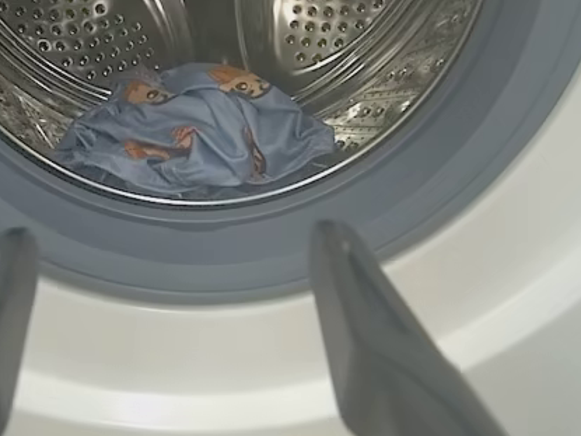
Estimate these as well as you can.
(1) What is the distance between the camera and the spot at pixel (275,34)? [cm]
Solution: roughly 67 centimetres
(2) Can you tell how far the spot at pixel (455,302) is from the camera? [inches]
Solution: roughly 16 inches
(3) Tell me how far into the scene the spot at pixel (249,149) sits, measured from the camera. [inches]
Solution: roughly 18 inches
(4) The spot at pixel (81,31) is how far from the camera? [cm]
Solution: roughly 65 centimetres
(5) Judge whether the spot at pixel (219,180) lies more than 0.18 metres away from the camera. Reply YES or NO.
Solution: YES
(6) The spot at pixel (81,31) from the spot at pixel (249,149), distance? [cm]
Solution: roughly 29 centimetres
